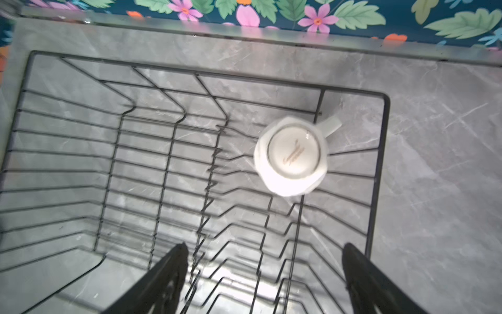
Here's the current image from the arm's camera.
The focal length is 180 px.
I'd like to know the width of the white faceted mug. 6 cm
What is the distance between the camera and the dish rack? 33 cm
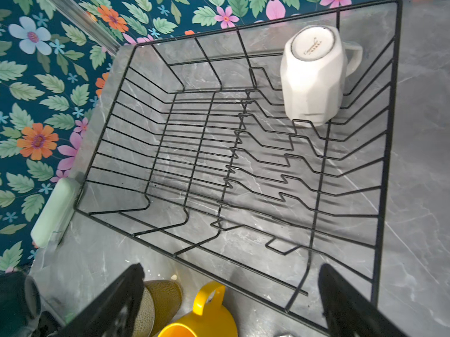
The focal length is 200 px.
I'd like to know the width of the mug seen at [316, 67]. 8 cm
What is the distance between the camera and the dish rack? 34 cm
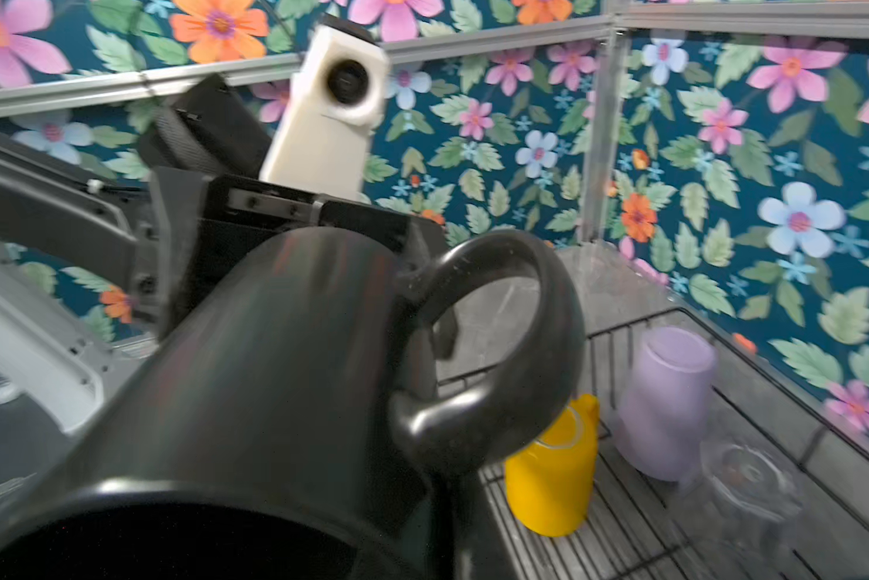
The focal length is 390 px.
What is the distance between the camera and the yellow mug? 33 cm
